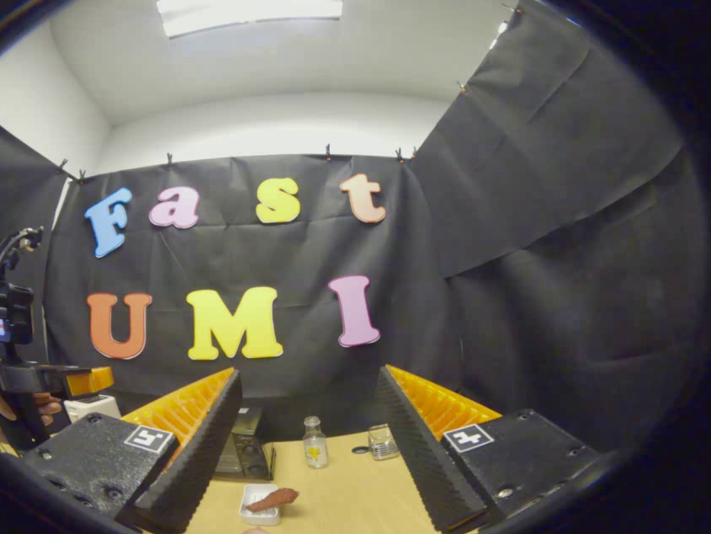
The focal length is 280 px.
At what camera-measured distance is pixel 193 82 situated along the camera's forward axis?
168.3 cm

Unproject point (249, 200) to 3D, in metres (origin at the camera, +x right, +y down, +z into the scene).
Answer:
(-0.496, -0.362, 1.179)

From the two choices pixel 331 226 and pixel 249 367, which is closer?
pixel 249 367

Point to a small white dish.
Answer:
(260, 520)

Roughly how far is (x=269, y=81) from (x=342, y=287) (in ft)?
8.123

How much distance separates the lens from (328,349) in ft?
3.352

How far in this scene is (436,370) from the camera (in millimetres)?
1088

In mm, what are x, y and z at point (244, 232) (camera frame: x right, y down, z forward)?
(-489, -178, 1117)

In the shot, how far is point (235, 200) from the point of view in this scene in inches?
45.44

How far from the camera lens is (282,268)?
1.116 metres

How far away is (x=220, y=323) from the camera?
0.940 metres

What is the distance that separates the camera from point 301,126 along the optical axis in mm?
2001

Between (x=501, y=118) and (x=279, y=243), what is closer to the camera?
(x=501, y=118)

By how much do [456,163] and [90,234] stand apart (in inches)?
72.23

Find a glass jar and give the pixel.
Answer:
(383, 442)

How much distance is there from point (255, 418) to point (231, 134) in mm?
2268

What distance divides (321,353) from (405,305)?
432mm

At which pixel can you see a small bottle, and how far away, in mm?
(315, 445), 558 mm

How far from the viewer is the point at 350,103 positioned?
228.0 cm

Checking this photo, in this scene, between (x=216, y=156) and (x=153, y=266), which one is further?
(x=216, y=156)
